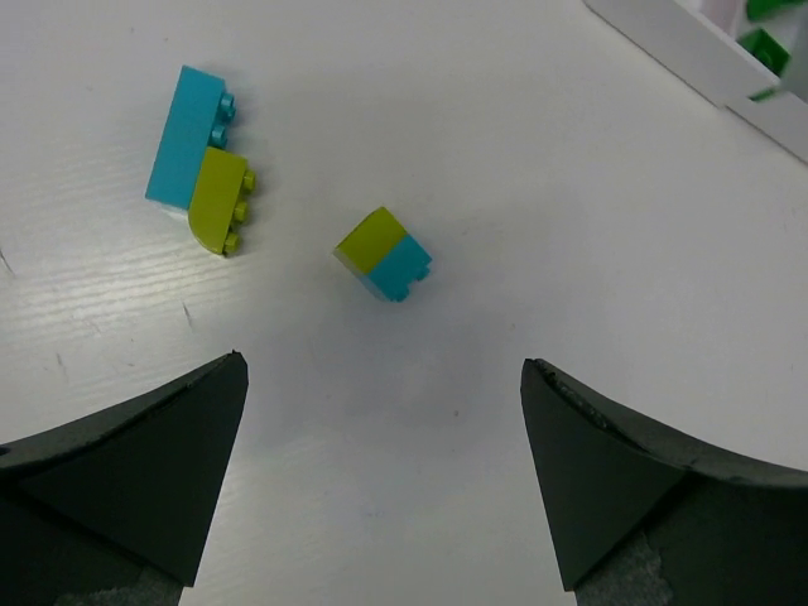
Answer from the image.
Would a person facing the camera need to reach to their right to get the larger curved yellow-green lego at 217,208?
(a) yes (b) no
(a)
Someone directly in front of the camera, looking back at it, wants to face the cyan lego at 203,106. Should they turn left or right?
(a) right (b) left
(a)
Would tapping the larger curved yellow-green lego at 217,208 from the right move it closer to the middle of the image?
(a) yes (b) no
(b)
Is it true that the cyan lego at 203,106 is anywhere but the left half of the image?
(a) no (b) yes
(a)
